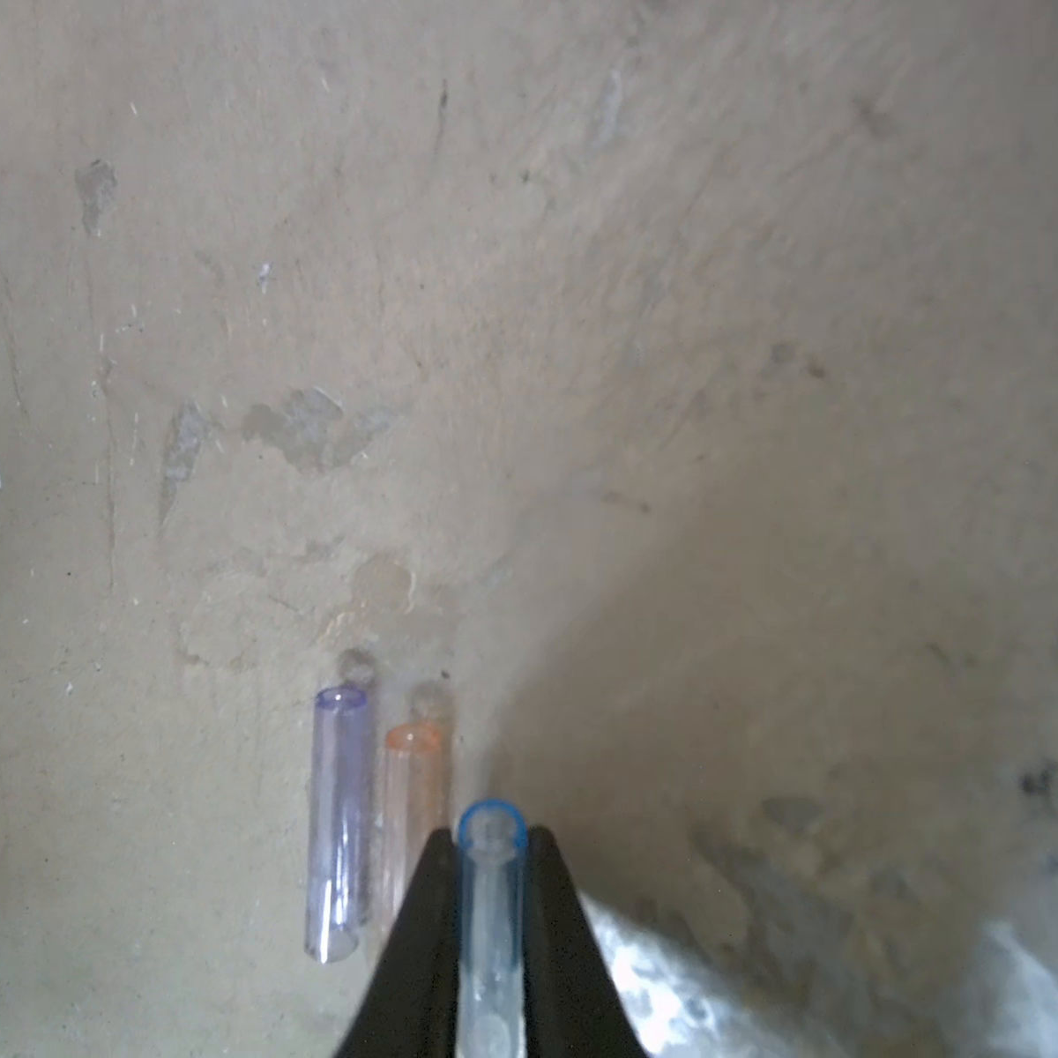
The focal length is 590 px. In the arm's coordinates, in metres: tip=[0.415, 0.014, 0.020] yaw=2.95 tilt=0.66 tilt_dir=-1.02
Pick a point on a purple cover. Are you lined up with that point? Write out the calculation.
Purple cover: at (339, 824)
Spot straight below the gripper: (495, 857)
Offset right in the image ~ -0.038 m
Offset up in the image ~ -0.006 m, ignoring height (the point only appears above the landing spot because of the viewpoint)
Image right, in the arm's axes = (cos(yaw), sin(yaw)) = (cos(2.95), sin(2.95)) = (-0.982, 0.190)
Image up, in the arm's axes = (-sin(yaw), cos(yaw)) = (-0.190, -0.982)
Move = offset right * image right + offset up * image up = -0.038 * (-0.982, 0.190) + (-0.006) * (-0.190, -0.982) = (0.038, -0.001) m
New position = tip + move = (0.415, 0.014) + (0.038, -0.001) = (0.453, 0.013) m
Distance to move = sqrt(0.038**2 + (-0.001)**2) = 0.038 m
Lined up (within 0.02 m)? 0.038 >= 0.02, so no
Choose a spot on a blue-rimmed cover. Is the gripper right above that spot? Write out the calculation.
Blue-rimmed cover: at (493, 918)
Spot straight below the gripper: (495, 857)
Offset right in the image ~ -0.001 m
Offset up in the image ~ -0.010 m
Image right, in the arm's axes = (cos(yaw), sin(yaw)) = (cos(2.95), sin(2.95)) = (-0.982, 0.190)
Image up, in the arm's axes = (-sin(yaw), cos(yaw)) = (-0.190, -0.982)
Move = offset right * image right + offset up * image up = -0.001 * (-0.982, 0.190) + (-0.010) * (-0.190, -0.982) = (0.003, 0.010) m
New position = tip + move = (0.415, 0.014) + (0.003, 0.010) = (0.418, 0.024) m
Distance to move = sqrt(0.003**2 + 0.010**2) = 0.010 m
Lined up (within 0.02 m)? 0.010 < 0.02, so yes
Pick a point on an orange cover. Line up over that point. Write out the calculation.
Orange cover: at (414, 799)
Spot straight below the gripper: (495, 857)
Offset right in the image ~ -0.018 m
Offset up in the image ~ 0.004 m
Image right, in the arm's axes = (cos(yaw), sin(yaw)) = (cos(2.95), sin(2.95)) = (-0.982, 0.190)
Image up, in the arm's axes = (-sin(yaw), cos(yaw)) = (-0.190, -0.982)
Move = offset right * image right + offset up * image up = -0.018 * (-0.982, 0.190) + 0.004 * (-0.190, -0.982) = (0.017, -0.007) m
New position = tip + move = (0.415, 0.014) + (0.017, -0.007) = (0.432, 0.007) m
Distance to move = sqrt(0.017**2 + (-0.007)**2) = 0.018 m
Lined up to begin with (within 0.02 m)? 0.018 < 0.02, so yes
